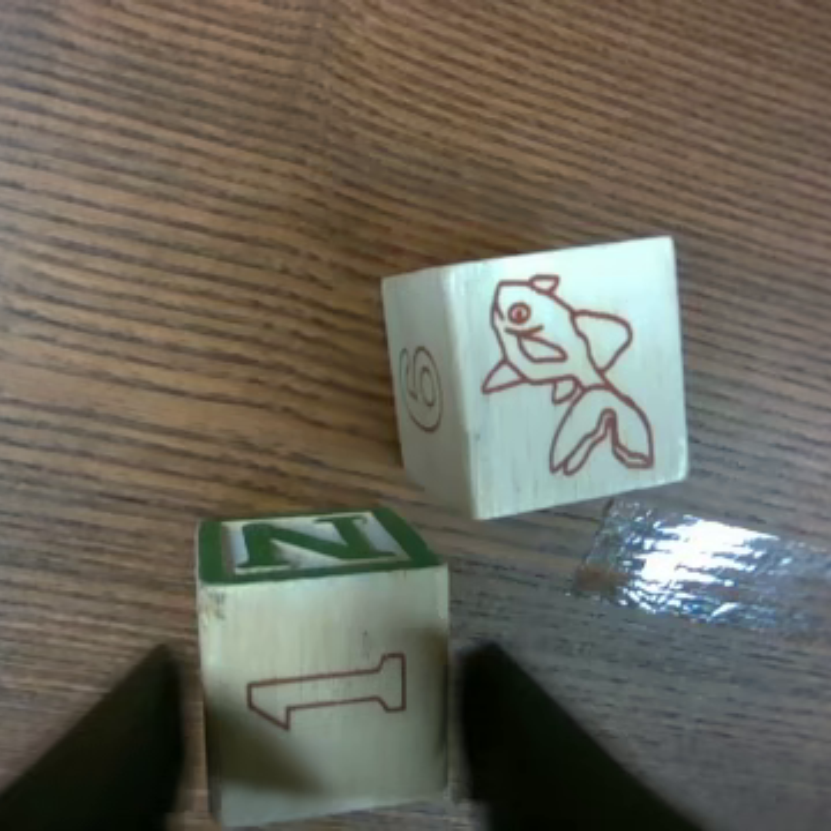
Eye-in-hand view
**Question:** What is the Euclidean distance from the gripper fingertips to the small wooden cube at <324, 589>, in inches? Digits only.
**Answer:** 0.7

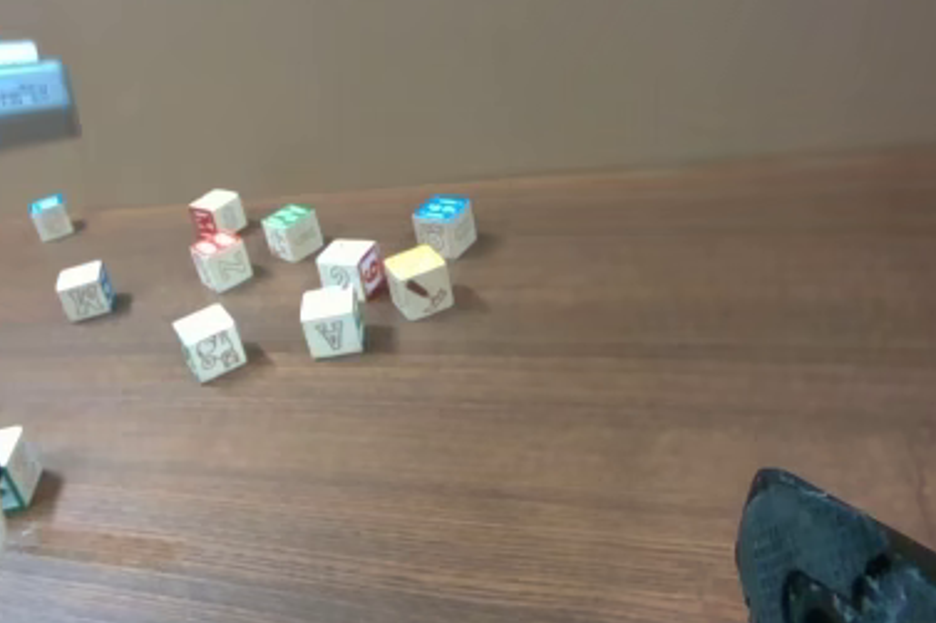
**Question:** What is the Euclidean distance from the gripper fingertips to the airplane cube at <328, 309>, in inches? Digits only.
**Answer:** 14.2

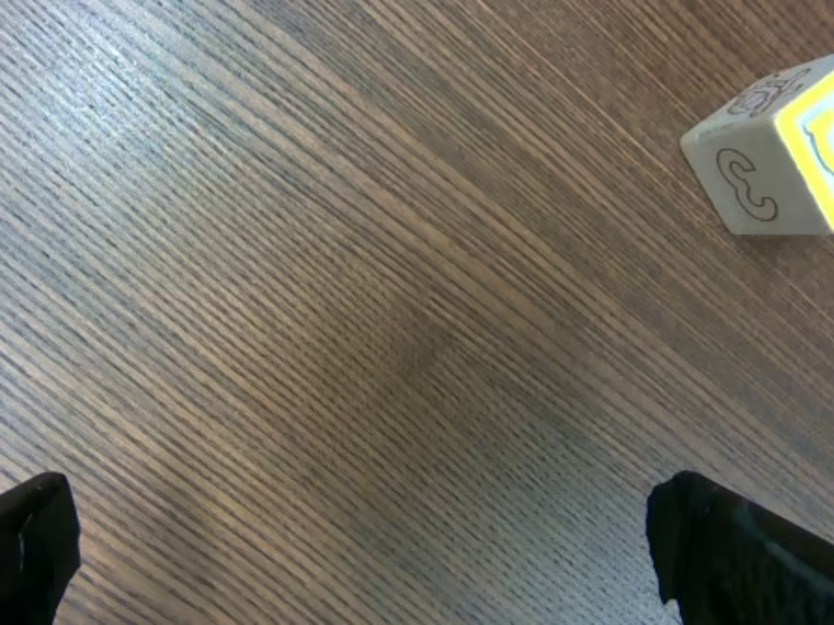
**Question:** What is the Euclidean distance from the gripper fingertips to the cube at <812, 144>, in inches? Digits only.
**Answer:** 4.6

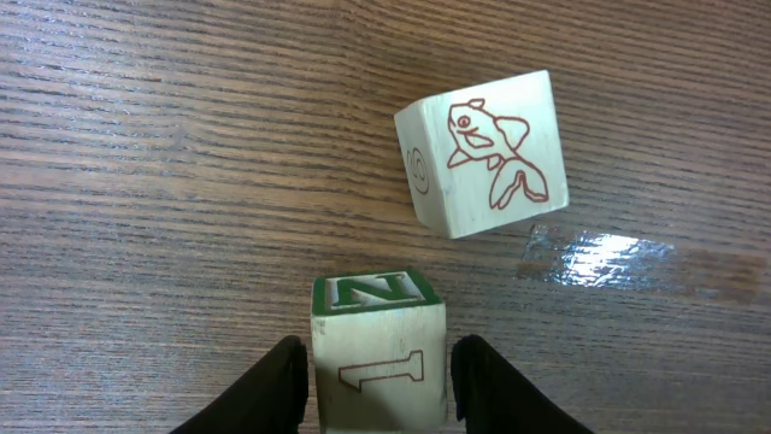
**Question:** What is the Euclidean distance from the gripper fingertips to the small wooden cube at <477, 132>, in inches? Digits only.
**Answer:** 2.2

